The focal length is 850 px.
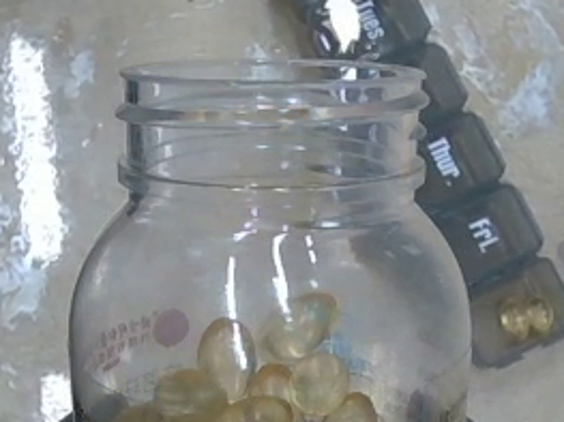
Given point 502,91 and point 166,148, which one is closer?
point 166,148

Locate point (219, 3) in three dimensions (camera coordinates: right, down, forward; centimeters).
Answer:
(-2.4, -7.9, 33.5)

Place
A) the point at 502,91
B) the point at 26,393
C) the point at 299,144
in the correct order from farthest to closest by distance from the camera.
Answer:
the point at 502,91, the point at 26,393, the point at 299,144

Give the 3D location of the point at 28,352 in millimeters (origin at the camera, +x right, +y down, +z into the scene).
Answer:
(-91, 51, 298)

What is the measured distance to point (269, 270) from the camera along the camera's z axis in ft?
0.29

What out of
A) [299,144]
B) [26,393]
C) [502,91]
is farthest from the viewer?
[502,91]

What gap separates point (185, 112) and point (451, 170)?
0.22 m

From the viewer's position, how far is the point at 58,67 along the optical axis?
32.7cm

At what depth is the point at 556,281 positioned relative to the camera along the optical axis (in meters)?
0.29

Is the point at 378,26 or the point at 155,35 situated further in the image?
the point at 155,35

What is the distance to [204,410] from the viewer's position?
89mm

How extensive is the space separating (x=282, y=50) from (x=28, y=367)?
151 mm

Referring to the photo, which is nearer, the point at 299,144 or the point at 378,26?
the point at 299,144

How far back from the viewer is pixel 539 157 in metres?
0.32

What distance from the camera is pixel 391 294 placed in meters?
0.09

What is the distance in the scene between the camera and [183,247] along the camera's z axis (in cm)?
9.1

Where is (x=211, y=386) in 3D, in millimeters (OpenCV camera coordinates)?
(-8, 19, 89)

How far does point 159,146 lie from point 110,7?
0.855 feet

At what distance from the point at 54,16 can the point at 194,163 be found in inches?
10.48

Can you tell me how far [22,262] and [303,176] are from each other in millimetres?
241

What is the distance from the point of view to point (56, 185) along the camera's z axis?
1.031 ft

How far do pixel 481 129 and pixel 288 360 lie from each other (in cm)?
22.6

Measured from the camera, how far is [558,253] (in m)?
0.29
